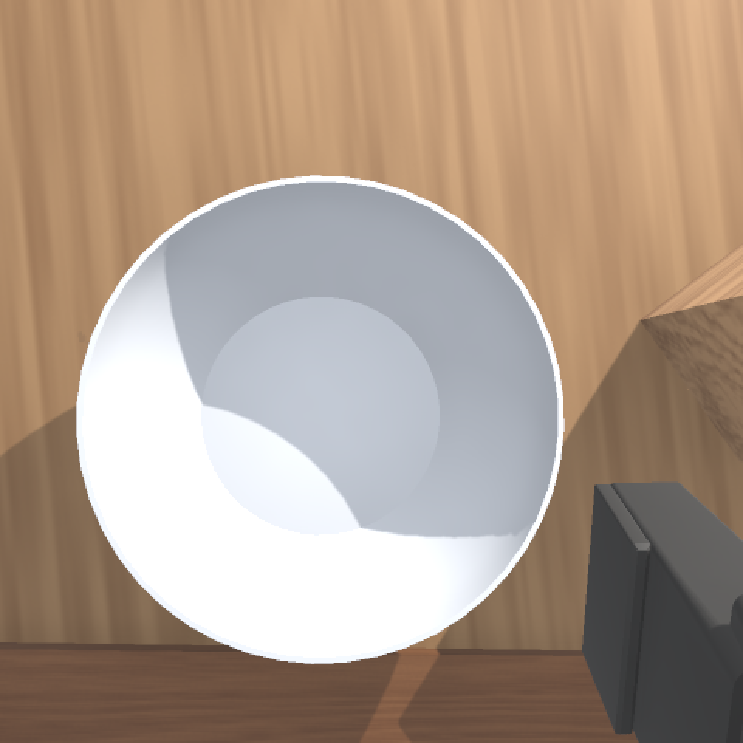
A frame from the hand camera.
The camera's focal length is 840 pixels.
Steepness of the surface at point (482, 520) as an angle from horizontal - 53 deg
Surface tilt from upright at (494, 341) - 38 deg
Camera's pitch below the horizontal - 84 deg
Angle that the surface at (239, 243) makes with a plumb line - 37 deg
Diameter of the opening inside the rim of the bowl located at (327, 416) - 0.09 metres
